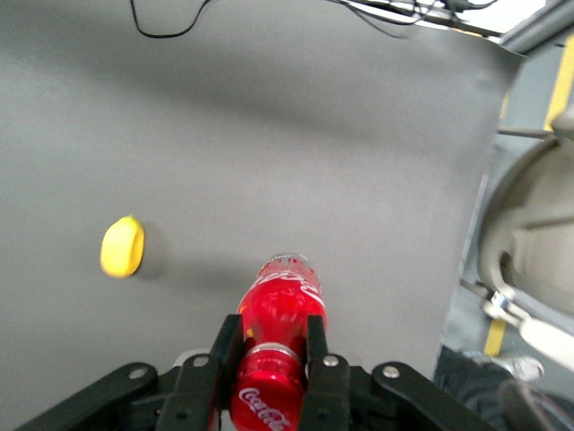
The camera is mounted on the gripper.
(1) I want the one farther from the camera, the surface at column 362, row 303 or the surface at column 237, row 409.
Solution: surface at column 362, row 303
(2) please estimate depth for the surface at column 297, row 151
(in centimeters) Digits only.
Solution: 52.6
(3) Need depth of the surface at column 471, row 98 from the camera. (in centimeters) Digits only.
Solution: 53.0
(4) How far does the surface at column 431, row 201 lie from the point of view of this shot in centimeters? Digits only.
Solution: 53.5
